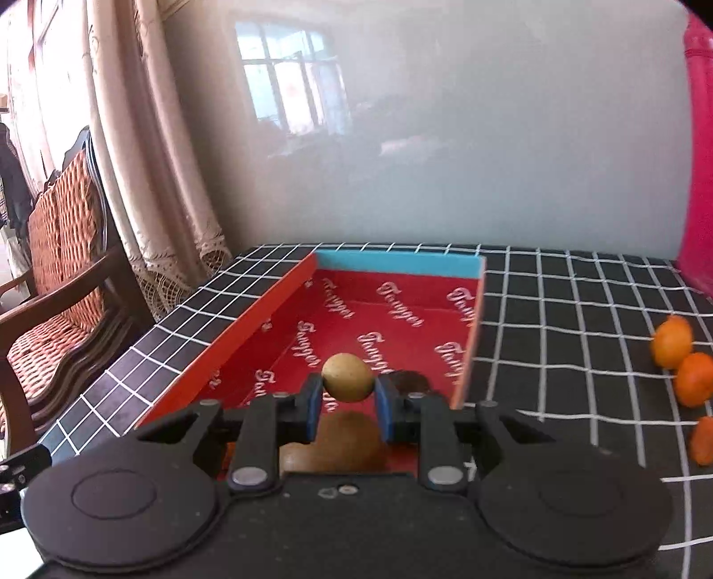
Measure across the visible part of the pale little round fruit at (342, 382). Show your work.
Real size ≈ 1.8 cm
Opposite edges: (330, 395), (363, 362)
Apparent size = √((363 − 330)² + (395 − 362)²) = 47 px
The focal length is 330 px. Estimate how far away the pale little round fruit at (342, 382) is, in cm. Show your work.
Distance from the camera = focal length × real size ÷ apparent size = 330 × 1.8 ÷ 47 = 12.6 cm
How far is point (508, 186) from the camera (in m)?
0.367
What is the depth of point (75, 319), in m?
0.897
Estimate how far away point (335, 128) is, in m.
0.429
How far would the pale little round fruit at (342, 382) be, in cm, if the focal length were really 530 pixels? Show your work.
Distance from the camera = focal length × real size ÷ apparent size = 530 × 1.8 ÷ 47 = 20.3 cm
